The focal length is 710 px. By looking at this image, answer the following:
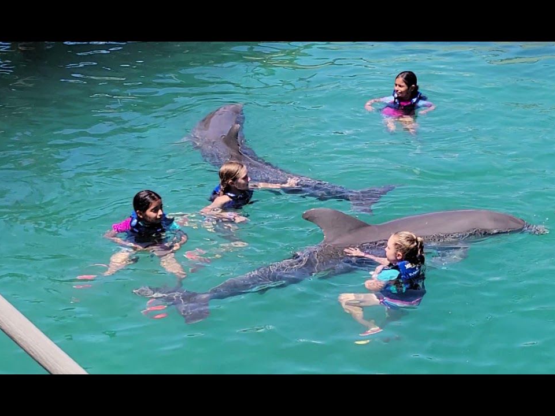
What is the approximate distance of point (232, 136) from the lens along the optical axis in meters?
10.4

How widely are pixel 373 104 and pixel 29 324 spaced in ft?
32.2

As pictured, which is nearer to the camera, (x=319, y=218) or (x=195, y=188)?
(x=319, y=218)

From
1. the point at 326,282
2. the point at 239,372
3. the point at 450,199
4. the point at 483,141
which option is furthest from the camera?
the point at 483,141

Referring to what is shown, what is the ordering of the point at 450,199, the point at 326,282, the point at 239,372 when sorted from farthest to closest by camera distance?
1. the point at 450,199
2. the point at 326,282
3. the point at 239,372

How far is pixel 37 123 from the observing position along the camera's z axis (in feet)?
38.4

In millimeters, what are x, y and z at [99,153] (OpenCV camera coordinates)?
(-2633, -801, 10560)

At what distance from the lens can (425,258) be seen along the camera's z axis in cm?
736

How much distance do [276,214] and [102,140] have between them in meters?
3.77

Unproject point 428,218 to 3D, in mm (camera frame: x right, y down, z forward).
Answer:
(1650, 111, 7720)

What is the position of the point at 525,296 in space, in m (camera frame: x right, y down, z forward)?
(2.46, 0.88, 6.97)

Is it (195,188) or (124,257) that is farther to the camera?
(195,188)

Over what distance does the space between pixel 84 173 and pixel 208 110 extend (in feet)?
10.2

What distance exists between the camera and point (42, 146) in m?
10.8

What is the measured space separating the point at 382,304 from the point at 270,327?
1.13 meters

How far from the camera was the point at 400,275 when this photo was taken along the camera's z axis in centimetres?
670

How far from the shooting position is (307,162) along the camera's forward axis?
1022 cm

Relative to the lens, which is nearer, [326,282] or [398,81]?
[326,282]

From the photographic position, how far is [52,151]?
10.6 meters

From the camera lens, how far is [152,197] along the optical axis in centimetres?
765

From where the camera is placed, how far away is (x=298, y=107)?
485 inches

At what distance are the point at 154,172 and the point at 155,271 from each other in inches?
107

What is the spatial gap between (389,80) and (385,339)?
8.19m
